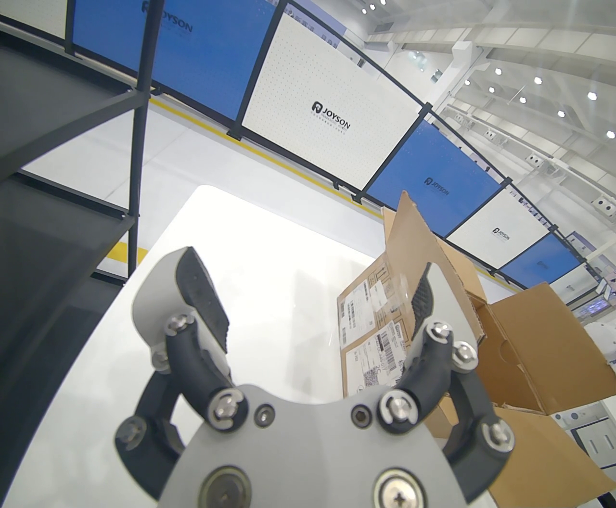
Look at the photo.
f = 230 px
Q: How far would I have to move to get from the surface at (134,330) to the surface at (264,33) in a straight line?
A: 231.2 centimeters
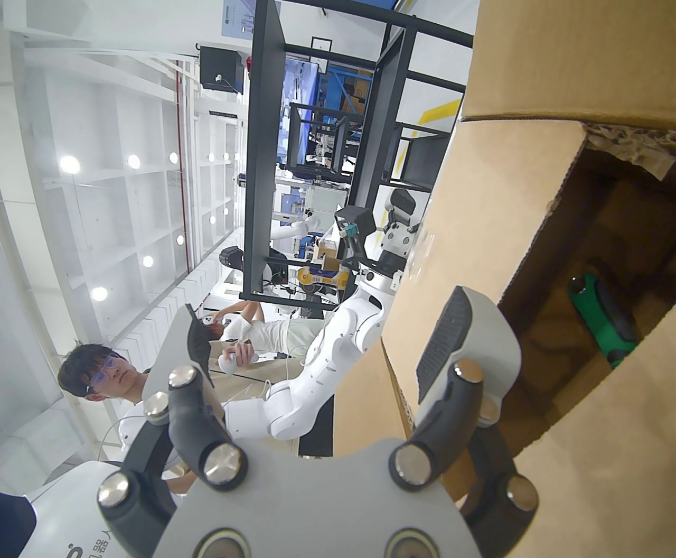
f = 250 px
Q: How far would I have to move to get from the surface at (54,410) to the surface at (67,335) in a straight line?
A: 92.5 centimeters
